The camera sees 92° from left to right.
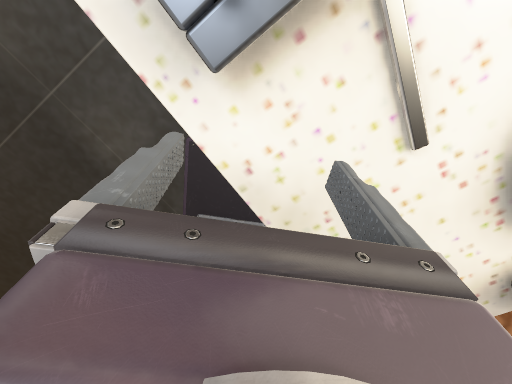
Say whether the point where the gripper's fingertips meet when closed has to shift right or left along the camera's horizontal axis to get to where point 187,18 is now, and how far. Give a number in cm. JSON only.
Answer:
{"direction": "left", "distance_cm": 4.3}

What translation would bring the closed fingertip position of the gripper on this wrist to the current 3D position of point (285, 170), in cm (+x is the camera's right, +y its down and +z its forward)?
(2.9, 0.0, 7.5)

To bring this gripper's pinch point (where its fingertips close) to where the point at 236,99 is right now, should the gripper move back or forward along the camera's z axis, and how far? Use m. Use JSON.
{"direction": "forward", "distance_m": 0.039}

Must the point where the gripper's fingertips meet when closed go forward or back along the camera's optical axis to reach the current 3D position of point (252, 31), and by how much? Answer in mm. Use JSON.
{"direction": "back", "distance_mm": 32}

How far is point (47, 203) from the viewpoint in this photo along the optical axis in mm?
1226

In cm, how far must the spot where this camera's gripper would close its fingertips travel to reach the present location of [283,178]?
8.4

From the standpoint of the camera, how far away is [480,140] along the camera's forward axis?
0.798 feet

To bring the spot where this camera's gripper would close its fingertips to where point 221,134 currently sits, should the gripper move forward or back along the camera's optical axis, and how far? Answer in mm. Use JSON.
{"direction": "forward", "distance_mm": 55}

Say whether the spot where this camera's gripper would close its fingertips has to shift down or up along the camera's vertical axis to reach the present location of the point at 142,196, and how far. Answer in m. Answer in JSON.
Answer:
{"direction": "down", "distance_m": 0.025}

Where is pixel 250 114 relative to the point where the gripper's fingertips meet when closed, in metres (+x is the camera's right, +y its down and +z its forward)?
(-0.007, -0.050, 0.045)

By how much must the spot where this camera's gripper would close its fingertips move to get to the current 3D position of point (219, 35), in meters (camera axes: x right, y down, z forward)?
(-0.025, -0.075, -0.031)

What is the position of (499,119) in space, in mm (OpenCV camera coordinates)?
(231, -69, 233)

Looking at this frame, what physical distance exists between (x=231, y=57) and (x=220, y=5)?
0.090 feet

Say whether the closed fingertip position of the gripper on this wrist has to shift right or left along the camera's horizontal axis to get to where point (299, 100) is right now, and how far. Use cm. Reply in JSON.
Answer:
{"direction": "right", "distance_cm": 3.8}

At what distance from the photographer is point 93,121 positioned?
1.024 meters

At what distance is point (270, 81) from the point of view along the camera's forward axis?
8.49 inches

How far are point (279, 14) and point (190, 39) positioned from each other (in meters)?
0.057

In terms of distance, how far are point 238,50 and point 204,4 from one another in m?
0.031

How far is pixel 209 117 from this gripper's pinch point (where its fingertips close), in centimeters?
8.1

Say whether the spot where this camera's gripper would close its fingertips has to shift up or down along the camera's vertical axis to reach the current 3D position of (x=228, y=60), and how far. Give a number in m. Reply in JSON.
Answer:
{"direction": "up", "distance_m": 0.064}
